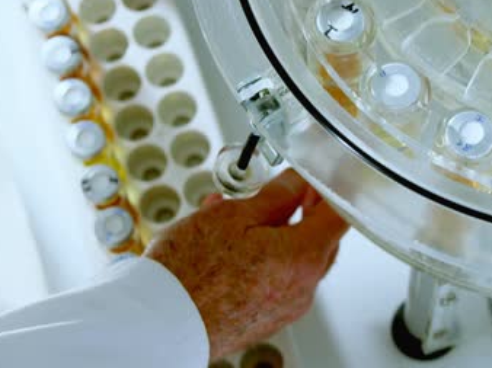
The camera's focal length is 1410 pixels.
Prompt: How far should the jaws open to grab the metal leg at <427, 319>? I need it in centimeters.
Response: Roughly 3.0cm

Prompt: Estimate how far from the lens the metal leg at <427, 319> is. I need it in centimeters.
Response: Roughly 68.4cm

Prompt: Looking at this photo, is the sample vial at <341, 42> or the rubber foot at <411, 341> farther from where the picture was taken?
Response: The rubber foot

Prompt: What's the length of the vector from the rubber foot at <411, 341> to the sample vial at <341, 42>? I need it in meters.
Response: Roughly 0.213m

